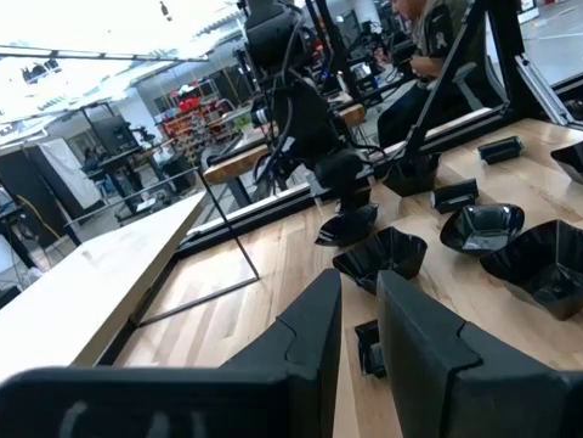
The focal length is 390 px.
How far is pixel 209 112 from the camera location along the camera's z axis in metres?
3.899

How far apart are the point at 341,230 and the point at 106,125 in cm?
406.5

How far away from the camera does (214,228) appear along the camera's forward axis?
2.781 ft

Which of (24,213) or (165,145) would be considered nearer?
(24,213)

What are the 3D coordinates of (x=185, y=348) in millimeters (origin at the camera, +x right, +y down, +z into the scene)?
(-130, 159, 496)

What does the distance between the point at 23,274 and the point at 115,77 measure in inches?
84.93

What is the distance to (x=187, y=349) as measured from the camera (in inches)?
19.33

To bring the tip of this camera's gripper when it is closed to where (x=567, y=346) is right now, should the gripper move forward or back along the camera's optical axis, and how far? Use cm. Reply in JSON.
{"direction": "forward", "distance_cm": 14.8}

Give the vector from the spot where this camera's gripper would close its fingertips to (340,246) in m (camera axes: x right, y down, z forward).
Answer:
(0.049, 0.018, 0.437)

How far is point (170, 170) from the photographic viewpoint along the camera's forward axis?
3.829m

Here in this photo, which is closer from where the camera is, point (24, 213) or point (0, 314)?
point (0, 314)

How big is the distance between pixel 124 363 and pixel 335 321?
535 mm

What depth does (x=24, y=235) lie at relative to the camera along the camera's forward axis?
10.814ft

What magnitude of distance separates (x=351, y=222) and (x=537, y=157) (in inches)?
11.21

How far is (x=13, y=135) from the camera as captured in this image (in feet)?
13.683

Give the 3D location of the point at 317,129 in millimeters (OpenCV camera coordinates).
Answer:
(33, -111, 489)

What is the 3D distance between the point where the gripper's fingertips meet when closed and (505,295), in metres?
0.278

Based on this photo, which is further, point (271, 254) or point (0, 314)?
point (271, 254)

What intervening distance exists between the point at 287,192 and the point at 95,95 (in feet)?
13.777

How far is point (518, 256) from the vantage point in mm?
327

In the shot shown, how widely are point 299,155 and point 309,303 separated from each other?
17.86 inches

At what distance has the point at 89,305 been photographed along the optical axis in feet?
1.035

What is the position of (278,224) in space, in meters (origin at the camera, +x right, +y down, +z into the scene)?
(-0.023, 0.011, 0.762)

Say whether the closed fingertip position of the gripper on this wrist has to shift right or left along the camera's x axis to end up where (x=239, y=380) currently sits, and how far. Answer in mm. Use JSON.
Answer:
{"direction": "left", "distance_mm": 25}

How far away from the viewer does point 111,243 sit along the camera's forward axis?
492mm

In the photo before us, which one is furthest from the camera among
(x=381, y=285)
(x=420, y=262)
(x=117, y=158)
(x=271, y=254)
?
(x=117, y=158)

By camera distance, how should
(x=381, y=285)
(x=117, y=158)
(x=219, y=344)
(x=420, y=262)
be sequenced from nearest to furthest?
(x=381, y=285)
(x=420, y=262)
(x=219, y=344)
(x=117, y=158)
